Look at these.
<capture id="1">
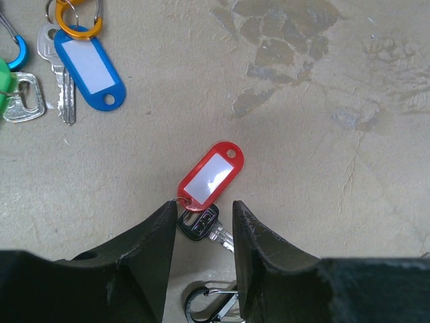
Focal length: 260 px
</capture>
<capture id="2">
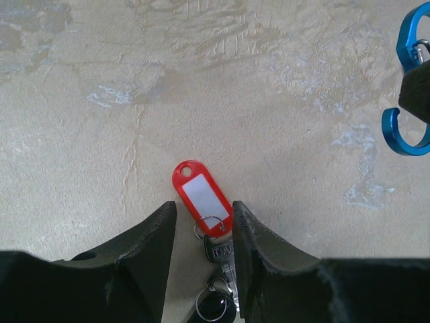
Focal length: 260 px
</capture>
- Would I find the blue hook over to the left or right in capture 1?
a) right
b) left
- b) left
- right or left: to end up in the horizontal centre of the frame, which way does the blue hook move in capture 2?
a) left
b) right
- a) left
